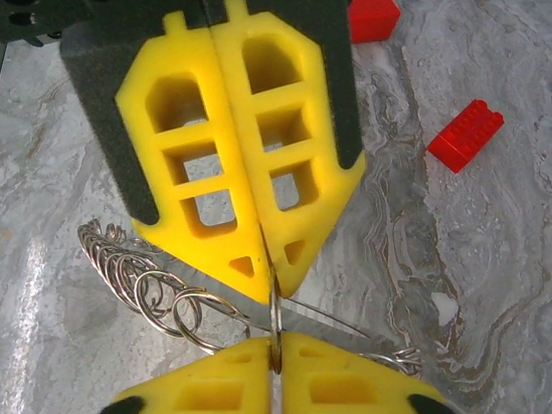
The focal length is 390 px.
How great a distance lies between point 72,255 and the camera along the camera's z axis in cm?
22.8

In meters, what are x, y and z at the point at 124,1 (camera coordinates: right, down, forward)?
(-0.026, -0.036, 0.067)

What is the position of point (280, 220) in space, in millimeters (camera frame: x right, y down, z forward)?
(1, 3, 84)

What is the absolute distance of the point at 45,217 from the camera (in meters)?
0.235

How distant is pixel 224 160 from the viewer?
7.7 cm

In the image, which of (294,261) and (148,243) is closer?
(294,261)

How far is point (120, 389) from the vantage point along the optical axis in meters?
0.201

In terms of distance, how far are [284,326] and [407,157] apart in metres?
0.169

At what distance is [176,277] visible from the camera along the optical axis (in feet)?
0.698

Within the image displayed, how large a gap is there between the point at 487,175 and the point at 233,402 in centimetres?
31.2

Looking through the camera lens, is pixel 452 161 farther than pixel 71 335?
Yes

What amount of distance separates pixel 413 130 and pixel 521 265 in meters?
0.131

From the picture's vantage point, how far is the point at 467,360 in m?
0.244

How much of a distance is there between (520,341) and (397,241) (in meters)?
0.100

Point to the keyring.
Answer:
[140,275]

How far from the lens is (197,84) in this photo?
2.90 inches

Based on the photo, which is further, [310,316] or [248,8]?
[310,316]

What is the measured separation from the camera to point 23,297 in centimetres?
21.2
